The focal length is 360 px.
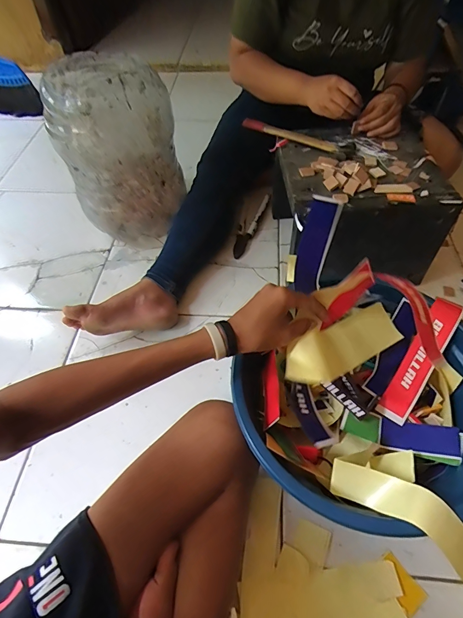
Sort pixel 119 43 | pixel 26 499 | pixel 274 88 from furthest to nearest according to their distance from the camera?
pixel 119 43, pixel 274 88, pixel 26 499

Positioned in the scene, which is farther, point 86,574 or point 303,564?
point 303,564

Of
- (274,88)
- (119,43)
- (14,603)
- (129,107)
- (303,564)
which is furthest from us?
(119,43)

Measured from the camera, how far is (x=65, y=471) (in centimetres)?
55.4

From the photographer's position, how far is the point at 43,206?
1.086 metres

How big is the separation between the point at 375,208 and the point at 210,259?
0.371 meters

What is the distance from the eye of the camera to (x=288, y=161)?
677mm

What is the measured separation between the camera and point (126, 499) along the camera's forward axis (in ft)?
1.431

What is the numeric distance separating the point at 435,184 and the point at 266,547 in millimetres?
630

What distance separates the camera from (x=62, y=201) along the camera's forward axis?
3.417 ft

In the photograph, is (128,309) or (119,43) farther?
(119,43)

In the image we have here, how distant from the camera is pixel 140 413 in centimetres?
60.5

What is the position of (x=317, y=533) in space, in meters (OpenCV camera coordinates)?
(0.119, 0.309, 0.494)

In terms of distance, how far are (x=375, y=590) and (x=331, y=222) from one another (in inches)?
19.02

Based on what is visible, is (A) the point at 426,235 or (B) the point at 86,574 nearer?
(B) the point at 86,574

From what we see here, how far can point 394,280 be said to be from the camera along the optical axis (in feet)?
1.347

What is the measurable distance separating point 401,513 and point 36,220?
1.168m

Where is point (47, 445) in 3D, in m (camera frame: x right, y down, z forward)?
(-0.291, 0.216, 0.569)

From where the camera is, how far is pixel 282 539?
0.488 m

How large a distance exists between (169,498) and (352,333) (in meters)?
0.332

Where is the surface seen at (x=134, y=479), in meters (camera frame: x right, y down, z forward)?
(-0.122, 0.214, 0.450)

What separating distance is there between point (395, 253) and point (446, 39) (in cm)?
74.6

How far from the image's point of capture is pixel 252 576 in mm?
463
